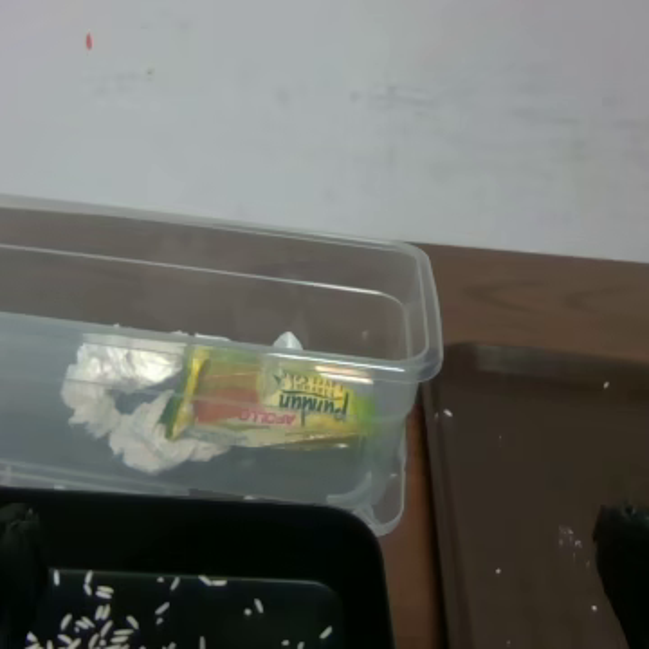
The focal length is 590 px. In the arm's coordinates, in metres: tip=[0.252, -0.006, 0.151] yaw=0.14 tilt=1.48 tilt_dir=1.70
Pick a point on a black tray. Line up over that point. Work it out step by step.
Black tray: at (276, 539)
Where the gripper would land: below the image
Error right in the image ≈ -0.001 m
Error up in the image ≈ 0.109 m
Image right, in the arm's axes = (cos(yaw), sin(yaw)) = (cos(0.14), sin(0.14)) = (0.990, 0.140)
Image up, in the arm's axes = (-sin(yaw), cos(yaw)) = (-0.140, 0.990)
Move = error right × image right + error up × image up = -0.001 × (0.990, 0.140) + 0.109 × (-0.140, 0.990) = (-0.016, 0.108) m
Goal = tip + move = (0.252, -0.006) + (-0.016, 0.108) = (0.236, 0.102) m
Distance to move = √((-0.016)² + 0.108²) = 0.109 m
Lined up before the move (within 0.02 m)? 0.109 ≥ 0.02, so no
